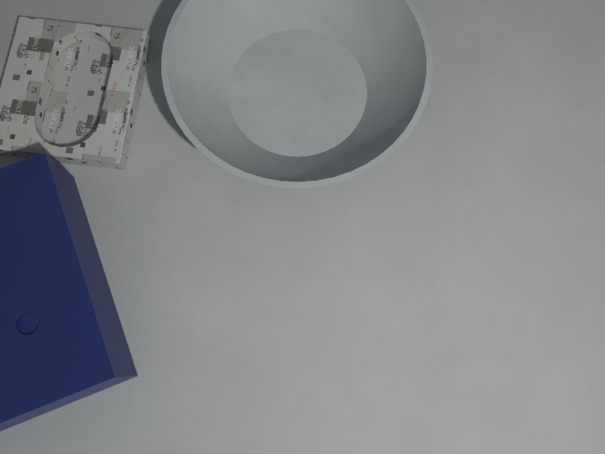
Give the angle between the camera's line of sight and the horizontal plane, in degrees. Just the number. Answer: 76
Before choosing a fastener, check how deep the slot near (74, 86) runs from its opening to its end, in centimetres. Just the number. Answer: 1.4
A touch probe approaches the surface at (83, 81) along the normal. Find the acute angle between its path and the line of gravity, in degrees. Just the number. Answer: 0
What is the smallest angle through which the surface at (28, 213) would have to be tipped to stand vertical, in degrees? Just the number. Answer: 90
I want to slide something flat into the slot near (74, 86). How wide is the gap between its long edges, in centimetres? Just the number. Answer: 5.3
